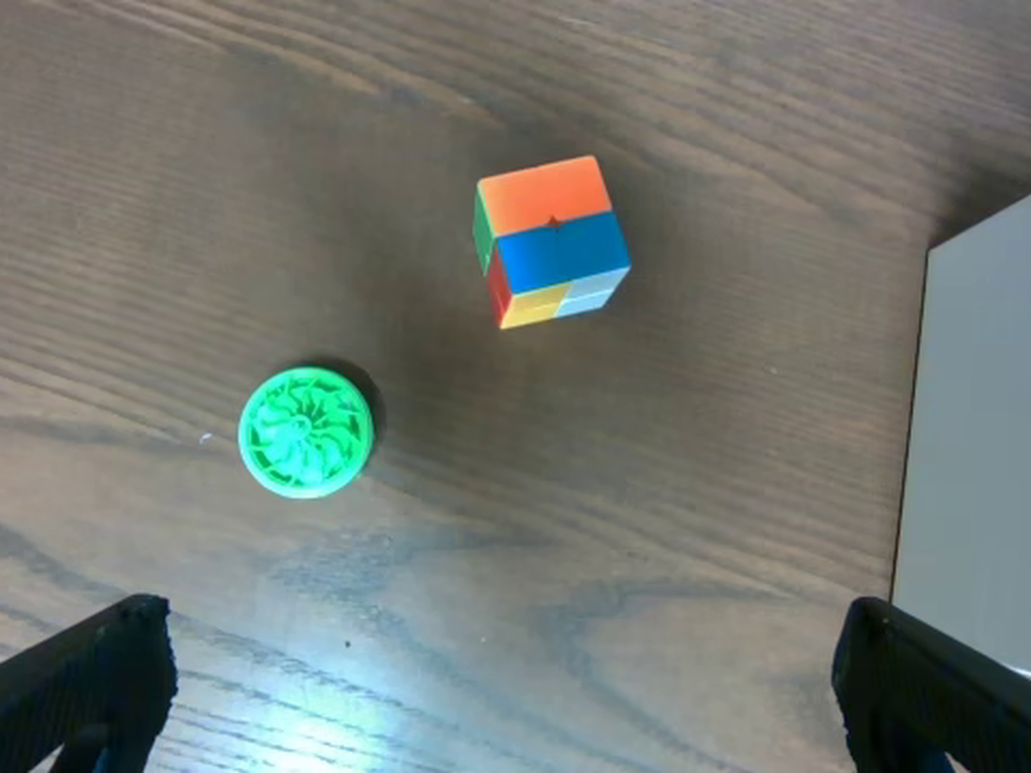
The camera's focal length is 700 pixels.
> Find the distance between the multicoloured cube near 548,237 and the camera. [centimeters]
It's roughly 26.9 cm from the lens.
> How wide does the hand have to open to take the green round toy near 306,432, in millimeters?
I'd estimate 51 mm.
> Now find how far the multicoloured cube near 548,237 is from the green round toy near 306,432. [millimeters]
121 mm
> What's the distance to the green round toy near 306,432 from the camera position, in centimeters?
The camera is 27.2 cm from the green round toy near 306,432.
